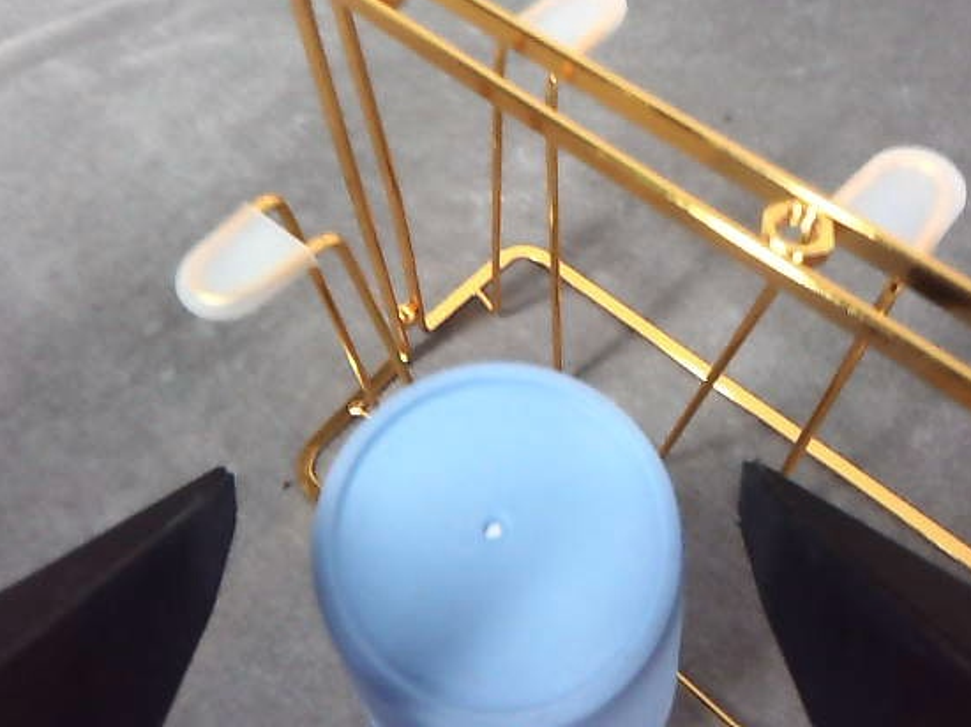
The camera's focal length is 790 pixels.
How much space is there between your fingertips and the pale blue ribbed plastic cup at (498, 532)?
6 mm
